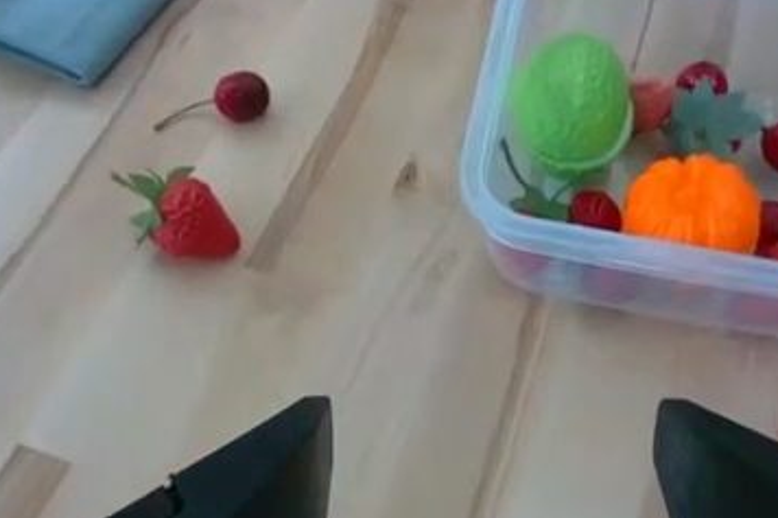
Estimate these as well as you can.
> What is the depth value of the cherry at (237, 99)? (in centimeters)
Roughly 32.3 centimeters.
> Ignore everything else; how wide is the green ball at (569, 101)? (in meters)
Approximately 0.055 meters.
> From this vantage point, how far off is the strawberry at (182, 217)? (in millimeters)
277 millimeters, roughly.
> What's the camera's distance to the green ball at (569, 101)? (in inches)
Close to 11.1 inches.
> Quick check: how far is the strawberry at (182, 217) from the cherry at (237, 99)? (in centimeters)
Estimated: 7.6 centimeters.
